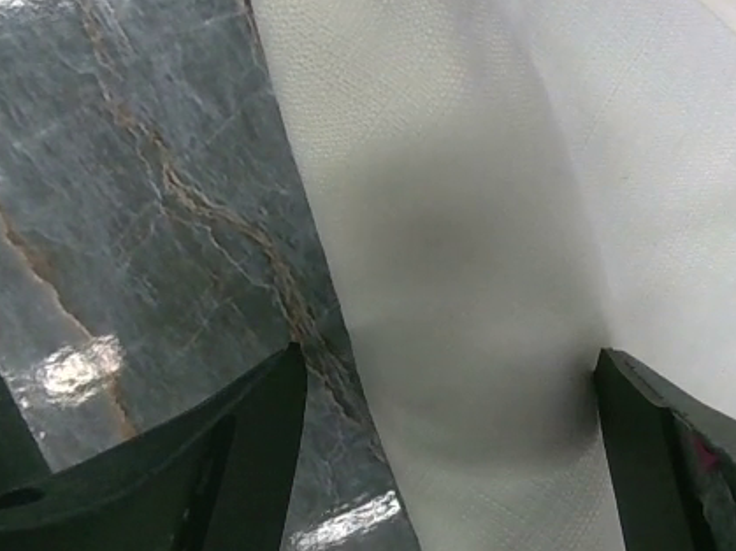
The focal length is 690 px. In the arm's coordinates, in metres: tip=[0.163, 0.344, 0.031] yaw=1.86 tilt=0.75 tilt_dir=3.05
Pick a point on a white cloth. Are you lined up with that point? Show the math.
White cloth: at (585, 128)
Going straight down, the gripper lands at: (441, 360)
Error right in the image ≈ 0.041 m
Error up in the image ≈ 0.051 m
Image right, in the arm's axes = (cos(yaw), sin(yaw)) = (cos(1.86), sin(1.86)) = (-0.285, 0.958)
Image up, in the arm's axes = (-sin(yaw), cos(yaw)) = (-0.958, -0.285)
Move = error right × image right + error up × image up = 0.041 × (-0.285, 0.958) + 0.051 × (-0.958, -0.285) = (-0.061, 0.025) m
Target = tip + move = (0.163, 0.344) + (-0.061, 0.025) = (0.102, 0.369) m
Distance to move = √((-0.061)² + 0.025²) = 0.066 m
Lined up (within 0.02 m)? 0.066 ≥ 0.02, so no
